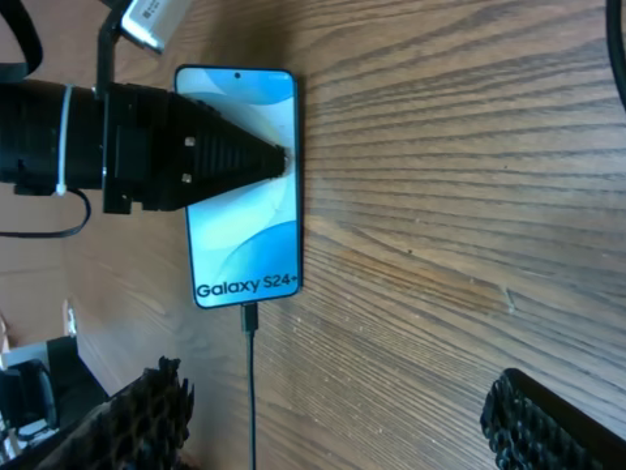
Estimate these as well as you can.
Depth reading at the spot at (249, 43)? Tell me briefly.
About 326 mm from the camera.
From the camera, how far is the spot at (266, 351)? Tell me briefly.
Looks like 371 mm.
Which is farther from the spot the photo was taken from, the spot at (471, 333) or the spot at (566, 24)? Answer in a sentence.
The spot at (471, 333) is further away.
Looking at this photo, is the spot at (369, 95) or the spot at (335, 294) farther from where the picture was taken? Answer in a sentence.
The spot at (335, 294) is the more distant one.
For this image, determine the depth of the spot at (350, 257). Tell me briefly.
Estimated at 278 mm.
